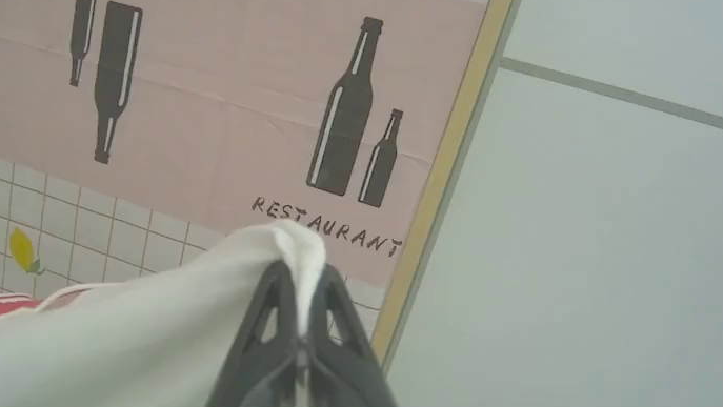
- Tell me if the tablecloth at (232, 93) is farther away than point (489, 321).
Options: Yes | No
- No
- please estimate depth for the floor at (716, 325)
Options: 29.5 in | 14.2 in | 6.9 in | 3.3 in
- 29.5 in
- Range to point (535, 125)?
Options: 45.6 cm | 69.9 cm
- 69.9 cm
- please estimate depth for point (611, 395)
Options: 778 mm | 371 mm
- 778 mm
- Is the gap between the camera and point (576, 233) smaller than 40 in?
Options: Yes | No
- Yes
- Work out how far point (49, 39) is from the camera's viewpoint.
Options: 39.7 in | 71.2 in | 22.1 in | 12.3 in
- 22.1 in
